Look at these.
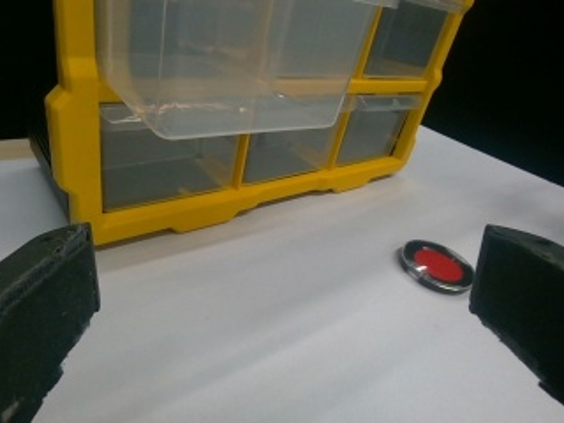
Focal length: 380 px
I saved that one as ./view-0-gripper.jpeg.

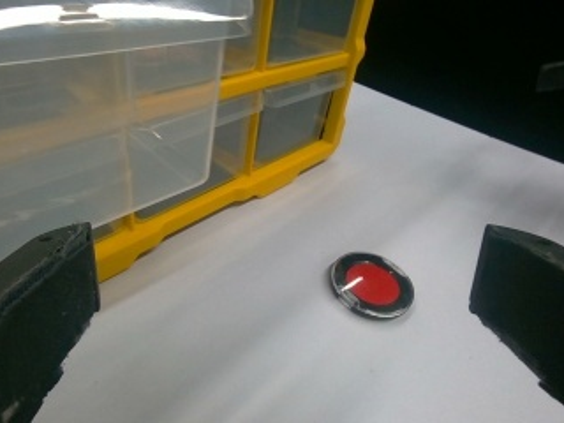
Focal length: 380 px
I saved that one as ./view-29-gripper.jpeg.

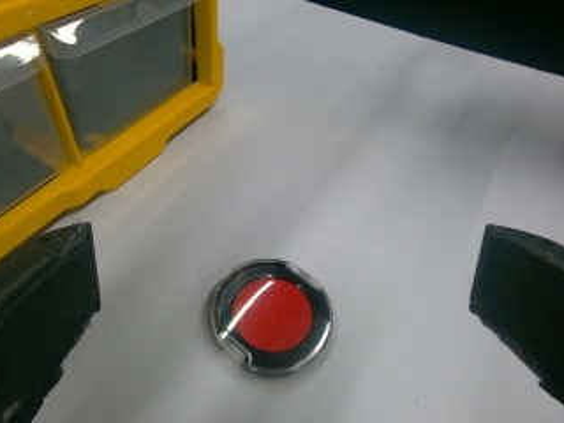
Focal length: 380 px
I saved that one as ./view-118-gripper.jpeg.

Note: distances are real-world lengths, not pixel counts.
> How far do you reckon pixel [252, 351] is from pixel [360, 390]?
approx 2 inches
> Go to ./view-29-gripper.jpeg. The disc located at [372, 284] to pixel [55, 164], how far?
~9 inches
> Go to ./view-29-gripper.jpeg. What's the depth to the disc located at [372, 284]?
12 inches, roughly.
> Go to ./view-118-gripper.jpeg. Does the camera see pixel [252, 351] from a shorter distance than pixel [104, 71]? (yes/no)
Yes
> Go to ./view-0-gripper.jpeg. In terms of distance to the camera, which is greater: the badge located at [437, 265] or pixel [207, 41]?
the badge located at [437, 265]
